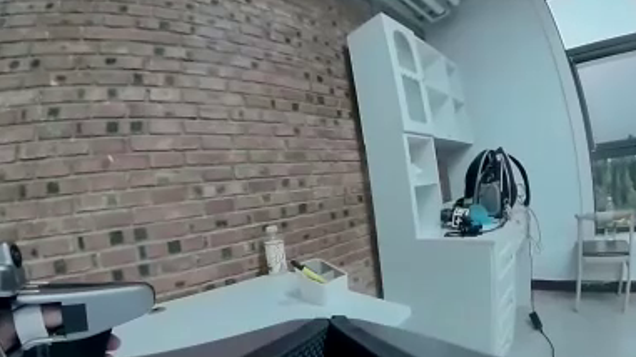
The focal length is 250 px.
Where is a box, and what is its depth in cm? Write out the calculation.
Pixel: (318, 294)
Edges: (299, 284), (347, 278)
Apparent span = sqrt((347 - 299)^2 + (284 - 278)^2) = 48 px
True span: about 12.4 cm
Distance from the camera = focal length * true span / apparent span = 250 * 12.4 / 48 = 64.6 cm
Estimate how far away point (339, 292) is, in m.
0.609
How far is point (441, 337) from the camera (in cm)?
104.3
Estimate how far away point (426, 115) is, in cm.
127.3
